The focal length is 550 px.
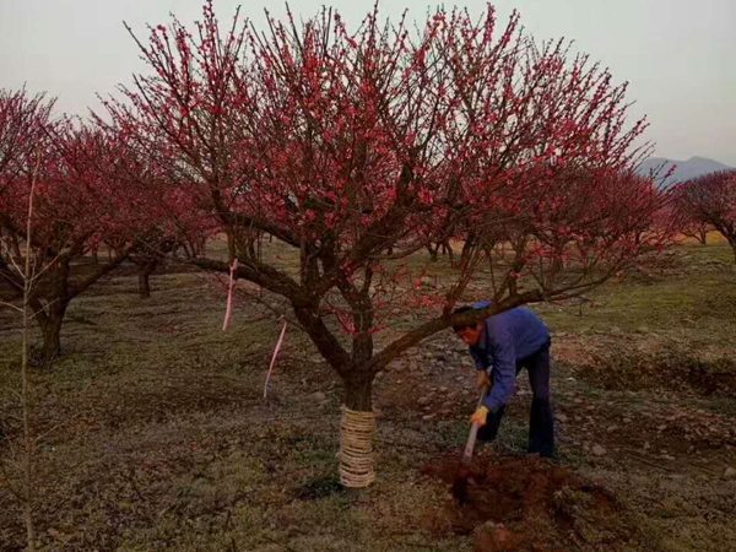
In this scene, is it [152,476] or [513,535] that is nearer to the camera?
[513,535]

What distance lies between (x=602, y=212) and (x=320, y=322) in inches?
342

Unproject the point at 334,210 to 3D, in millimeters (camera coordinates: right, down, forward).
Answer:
(-295, -574, 4781)

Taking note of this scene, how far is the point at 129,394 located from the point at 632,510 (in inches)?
292

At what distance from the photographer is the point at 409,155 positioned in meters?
4.88

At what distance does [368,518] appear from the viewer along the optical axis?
4.73m

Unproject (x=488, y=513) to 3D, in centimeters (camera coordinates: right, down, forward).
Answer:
(104, 205, 472)

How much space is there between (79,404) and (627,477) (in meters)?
7.70

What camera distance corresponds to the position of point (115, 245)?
10.6 meters

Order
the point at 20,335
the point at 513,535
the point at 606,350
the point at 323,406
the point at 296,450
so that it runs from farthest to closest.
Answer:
the point at 20,335, the point at 606,350, the point at 323,406, the point at 296,450, the point at 513,535

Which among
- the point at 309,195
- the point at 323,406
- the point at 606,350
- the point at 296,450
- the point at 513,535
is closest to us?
the point at 513,535

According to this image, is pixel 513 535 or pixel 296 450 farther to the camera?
pixel 296 450

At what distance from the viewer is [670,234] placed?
5.57 m

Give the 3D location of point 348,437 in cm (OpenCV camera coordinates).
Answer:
(-18, 150, 508)

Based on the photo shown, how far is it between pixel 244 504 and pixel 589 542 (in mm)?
2941

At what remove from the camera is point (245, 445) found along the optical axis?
20.8 feet

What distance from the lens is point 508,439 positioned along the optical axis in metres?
6.75

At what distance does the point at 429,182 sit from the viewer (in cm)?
517

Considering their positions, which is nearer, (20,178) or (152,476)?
(152,476)

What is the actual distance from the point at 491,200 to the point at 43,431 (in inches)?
264

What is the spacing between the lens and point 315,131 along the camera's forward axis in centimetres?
491

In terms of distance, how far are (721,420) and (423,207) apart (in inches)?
219

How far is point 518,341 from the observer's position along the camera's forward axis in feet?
20.2
